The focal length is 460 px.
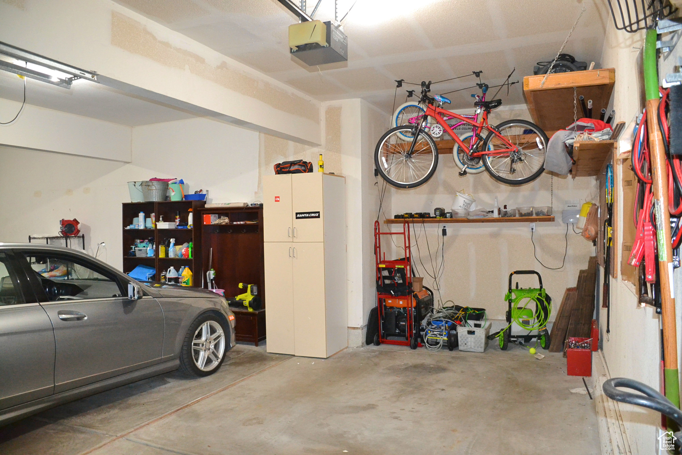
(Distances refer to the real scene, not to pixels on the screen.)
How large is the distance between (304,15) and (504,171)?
3.47 m

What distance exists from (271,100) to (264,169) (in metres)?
1.52

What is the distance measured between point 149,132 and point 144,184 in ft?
3.14

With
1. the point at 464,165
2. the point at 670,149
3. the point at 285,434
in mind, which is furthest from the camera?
the point at 464,165

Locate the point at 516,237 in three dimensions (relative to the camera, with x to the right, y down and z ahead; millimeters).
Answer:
(2215, 130, 5844)

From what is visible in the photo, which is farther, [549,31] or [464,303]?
[464,303]

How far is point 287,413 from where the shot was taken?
11.6 ft

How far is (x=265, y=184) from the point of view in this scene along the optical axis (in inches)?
206

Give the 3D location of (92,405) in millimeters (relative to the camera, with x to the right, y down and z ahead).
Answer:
(-2014, 1436, 3742)

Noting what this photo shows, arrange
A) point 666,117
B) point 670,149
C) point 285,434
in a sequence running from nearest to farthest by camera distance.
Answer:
1. point 670,149
2. point 666,117
3. point 285,434

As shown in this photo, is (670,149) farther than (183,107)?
No

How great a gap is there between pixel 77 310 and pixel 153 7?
212 cm

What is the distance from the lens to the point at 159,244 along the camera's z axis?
6332 mm

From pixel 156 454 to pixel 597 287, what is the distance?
4161mm

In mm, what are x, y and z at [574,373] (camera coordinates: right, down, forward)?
(2165, 1353, 4281)

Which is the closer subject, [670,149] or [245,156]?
[670,149]

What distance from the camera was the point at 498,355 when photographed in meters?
5.02

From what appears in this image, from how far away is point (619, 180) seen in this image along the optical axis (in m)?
2.79

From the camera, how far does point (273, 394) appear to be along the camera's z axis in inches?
156

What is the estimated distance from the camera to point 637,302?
2.10 m

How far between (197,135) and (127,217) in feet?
5.09

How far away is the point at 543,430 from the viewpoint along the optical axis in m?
3.19

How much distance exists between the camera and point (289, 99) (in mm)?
4934
